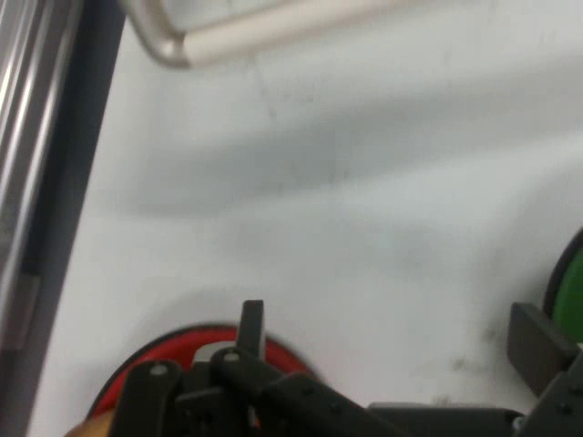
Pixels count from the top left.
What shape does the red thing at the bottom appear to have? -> It looks round, with a curved dark rim.
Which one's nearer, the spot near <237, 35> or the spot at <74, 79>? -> the spot near <237, 35>
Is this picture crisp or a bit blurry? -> A bit blurry.
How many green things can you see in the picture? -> There is one green thing, at the right edge.
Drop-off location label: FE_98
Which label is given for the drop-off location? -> FE_98
